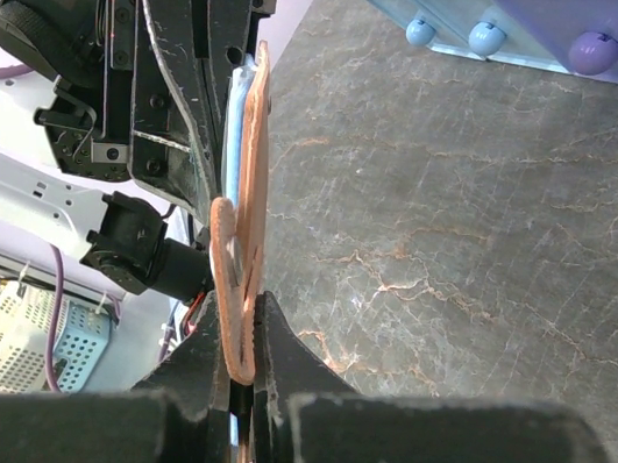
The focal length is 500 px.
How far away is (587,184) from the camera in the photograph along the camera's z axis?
25.6cm

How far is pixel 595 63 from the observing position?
0.763ft

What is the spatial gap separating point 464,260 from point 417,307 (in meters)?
0.04

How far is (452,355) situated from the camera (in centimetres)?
27.4

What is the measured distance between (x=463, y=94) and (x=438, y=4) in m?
0.08

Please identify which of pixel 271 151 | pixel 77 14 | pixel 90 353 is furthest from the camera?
pixel 90 353

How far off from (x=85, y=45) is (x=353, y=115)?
25.8 cm

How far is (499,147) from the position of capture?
312 millimetres

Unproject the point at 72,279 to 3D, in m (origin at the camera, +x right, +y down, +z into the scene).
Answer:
(-0.420, 0.086, 0.849)

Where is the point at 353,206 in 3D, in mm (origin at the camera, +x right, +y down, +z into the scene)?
(34, -20, 411)

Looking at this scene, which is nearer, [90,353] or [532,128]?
[532,128]

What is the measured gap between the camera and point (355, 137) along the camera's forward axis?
1.487 ft

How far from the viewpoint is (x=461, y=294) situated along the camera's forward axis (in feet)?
0.94

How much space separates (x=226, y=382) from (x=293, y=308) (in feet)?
1.10

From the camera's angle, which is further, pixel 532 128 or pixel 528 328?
pixel 532 128

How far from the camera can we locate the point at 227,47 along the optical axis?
0.707 feet

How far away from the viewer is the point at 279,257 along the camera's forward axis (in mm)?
476
